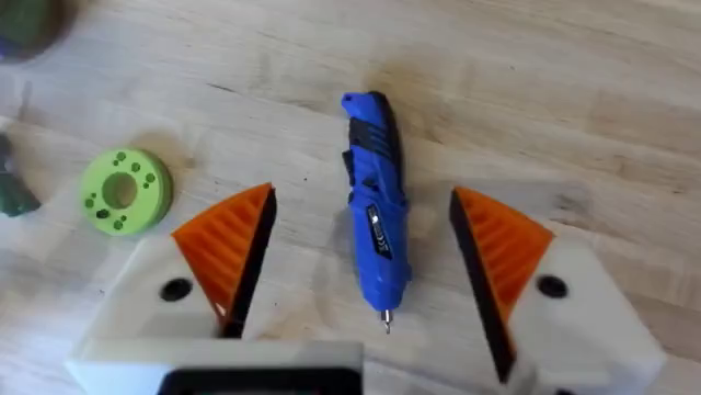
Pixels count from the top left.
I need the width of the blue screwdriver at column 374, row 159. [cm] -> 5.0 centimetres
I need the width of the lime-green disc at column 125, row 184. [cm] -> 8.9 centimetres
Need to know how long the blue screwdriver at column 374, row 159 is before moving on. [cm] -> 21.8 centimetres
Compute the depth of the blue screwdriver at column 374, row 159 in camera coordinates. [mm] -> 366 millimetres
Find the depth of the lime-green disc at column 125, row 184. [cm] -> 42.0 centimetres
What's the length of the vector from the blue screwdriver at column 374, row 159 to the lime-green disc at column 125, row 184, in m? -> 0.264 metres
